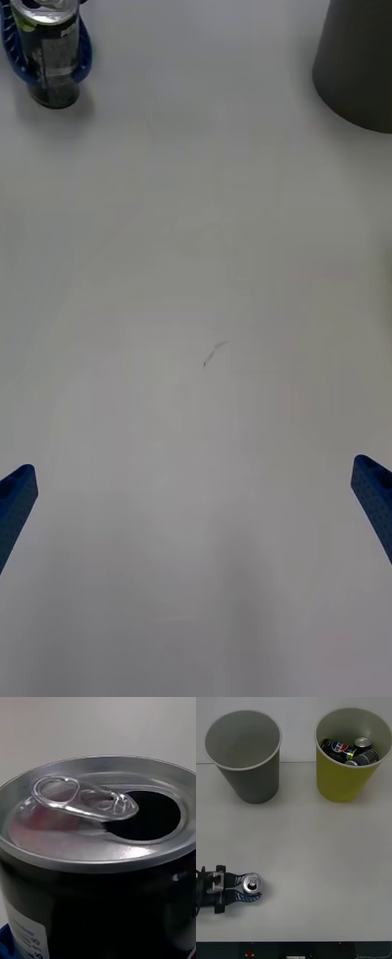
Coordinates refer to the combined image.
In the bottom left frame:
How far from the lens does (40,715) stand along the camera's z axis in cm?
33.1

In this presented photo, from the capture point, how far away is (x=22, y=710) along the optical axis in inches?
13.24

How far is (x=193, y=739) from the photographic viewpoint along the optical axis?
31.1cm

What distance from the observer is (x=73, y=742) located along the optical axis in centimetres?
30.0

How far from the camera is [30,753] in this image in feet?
0.94

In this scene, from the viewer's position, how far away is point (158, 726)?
0.33 m

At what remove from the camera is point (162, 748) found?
0.30m

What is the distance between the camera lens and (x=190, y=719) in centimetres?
33.5
